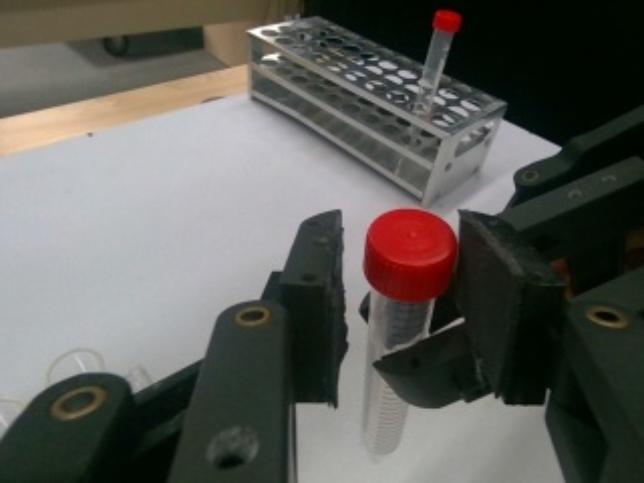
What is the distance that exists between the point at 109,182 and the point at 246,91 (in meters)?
0.239

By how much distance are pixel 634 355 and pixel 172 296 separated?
10.46 inches

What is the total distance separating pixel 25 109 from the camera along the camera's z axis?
1.701m

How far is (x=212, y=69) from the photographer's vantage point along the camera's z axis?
6.969 feet

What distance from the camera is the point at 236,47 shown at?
2.084 m

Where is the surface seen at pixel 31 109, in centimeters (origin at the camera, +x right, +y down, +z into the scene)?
(-107.9, -49.2, 170.6)

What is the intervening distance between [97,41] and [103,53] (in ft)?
0.465

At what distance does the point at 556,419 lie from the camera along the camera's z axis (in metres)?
0.069

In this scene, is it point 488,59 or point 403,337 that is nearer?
point 403,337

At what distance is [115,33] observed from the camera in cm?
144.8

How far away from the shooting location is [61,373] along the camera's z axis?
241 mm

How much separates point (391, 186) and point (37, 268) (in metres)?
0.273

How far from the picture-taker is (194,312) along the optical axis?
0.907ft

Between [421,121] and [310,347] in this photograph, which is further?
[421,121]

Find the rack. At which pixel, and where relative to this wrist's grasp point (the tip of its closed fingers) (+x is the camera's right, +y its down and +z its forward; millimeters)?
(383, 99), offset (33, -120, 249)

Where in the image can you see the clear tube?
(385, 417)

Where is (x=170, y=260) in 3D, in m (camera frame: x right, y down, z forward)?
(-0.103, 0.013, 0.306)

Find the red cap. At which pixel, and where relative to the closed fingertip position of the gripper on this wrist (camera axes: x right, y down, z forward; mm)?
(411, 254), offset (2, 1, -10)

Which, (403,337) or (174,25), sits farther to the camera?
(174,25)

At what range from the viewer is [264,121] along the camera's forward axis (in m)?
0.455
